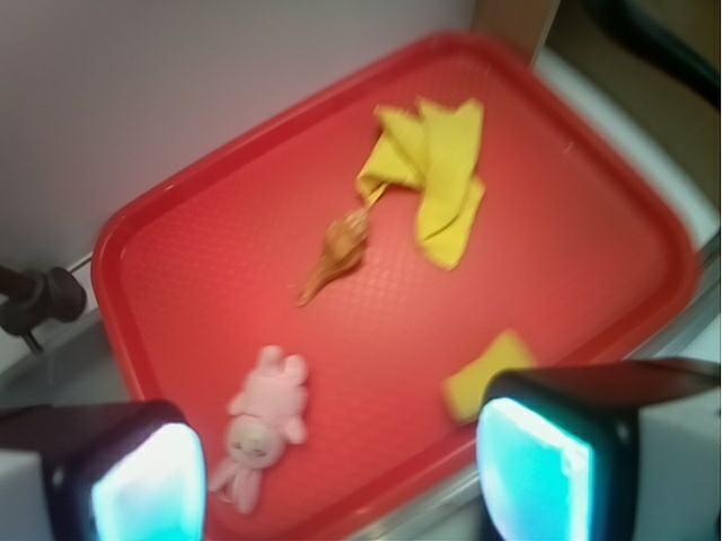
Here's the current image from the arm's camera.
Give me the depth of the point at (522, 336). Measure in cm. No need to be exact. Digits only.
26
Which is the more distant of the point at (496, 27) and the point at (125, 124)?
point at (496, 27)
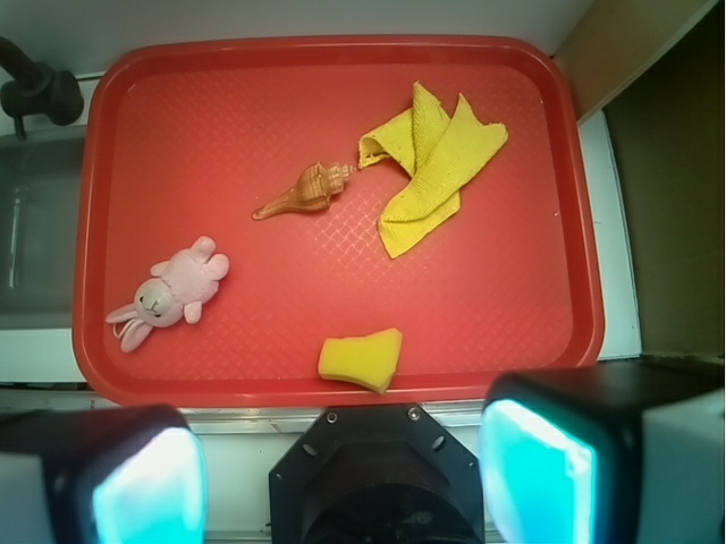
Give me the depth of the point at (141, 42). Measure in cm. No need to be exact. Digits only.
30
